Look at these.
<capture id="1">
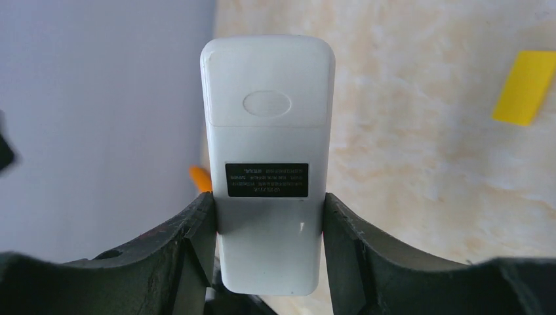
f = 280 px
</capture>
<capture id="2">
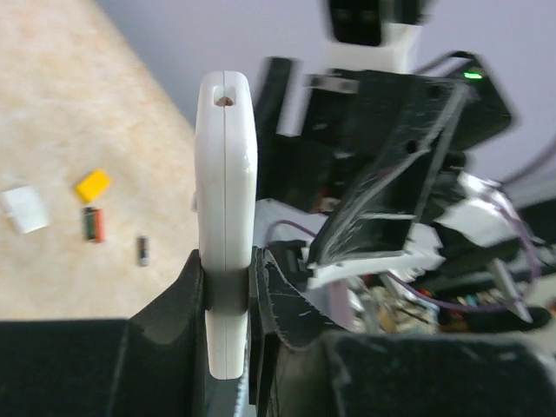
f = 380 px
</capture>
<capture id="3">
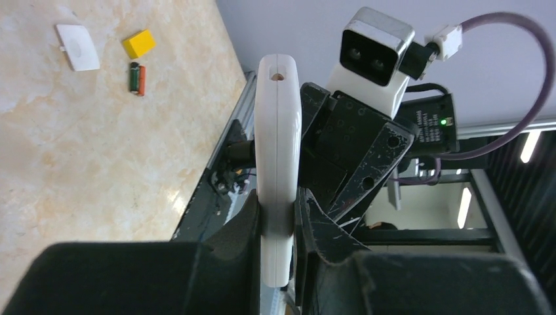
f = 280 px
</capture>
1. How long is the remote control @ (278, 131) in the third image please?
around 0.11 m
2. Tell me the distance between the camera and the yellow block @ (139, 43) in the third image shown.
around 0.39 m
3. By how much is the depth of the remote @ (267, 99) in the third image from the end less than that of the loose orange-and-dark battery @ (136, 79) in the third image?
0.27 m
